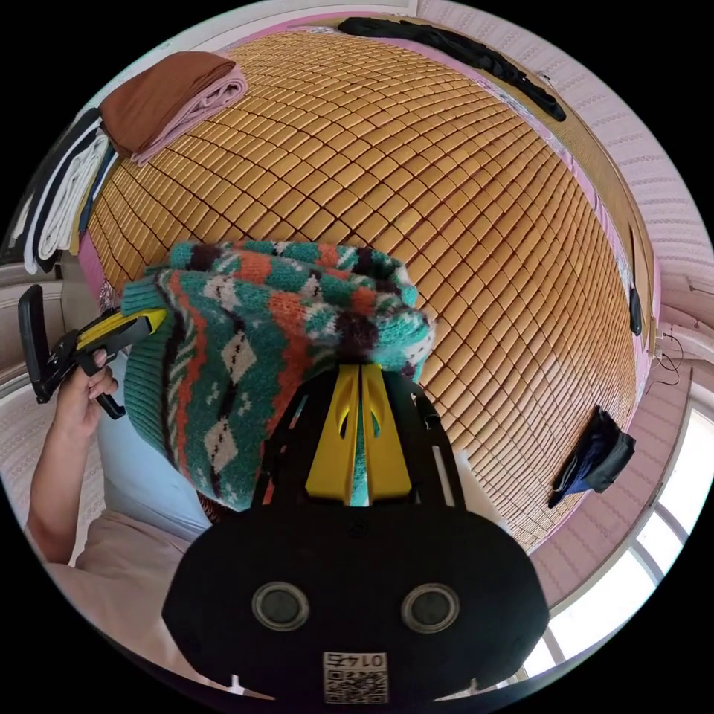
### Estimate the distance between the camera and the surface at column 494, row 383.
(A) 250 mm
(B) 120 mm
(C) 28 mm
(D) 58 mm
(A)

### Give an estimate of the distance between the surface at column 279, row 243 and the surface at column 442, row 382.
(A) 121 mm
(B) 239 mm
(B)

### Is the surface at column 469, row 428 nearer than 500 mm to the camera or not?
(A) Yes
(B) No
(A)

